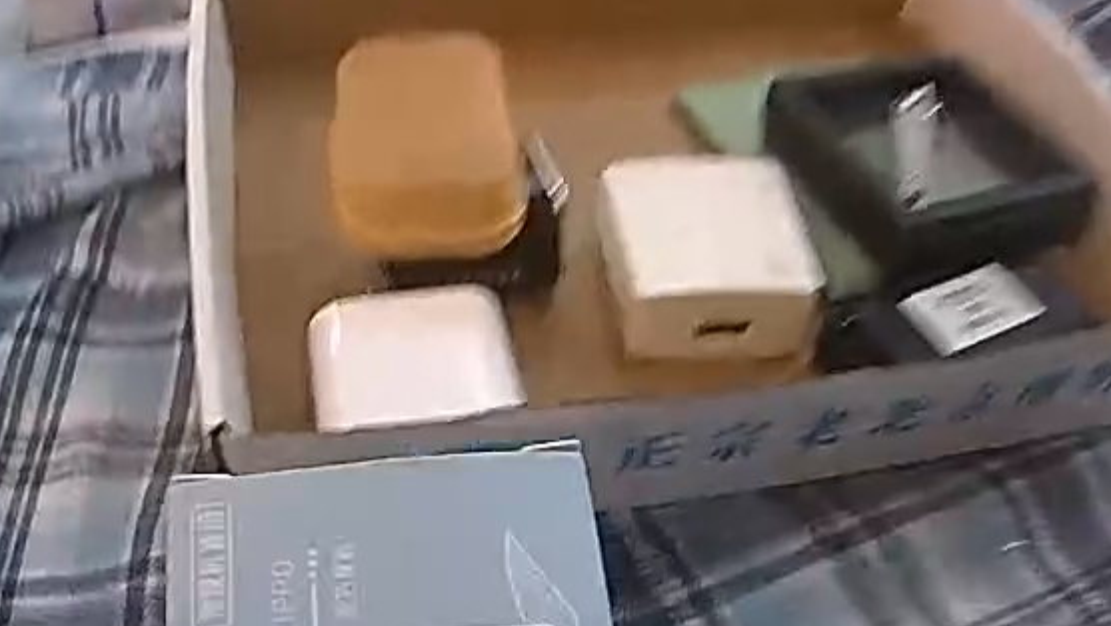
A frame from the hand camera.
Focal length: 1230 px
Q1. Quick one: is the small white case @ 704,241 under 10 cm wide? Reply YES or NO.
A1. YES.

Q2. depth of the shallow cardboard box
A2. 37.3 cm.

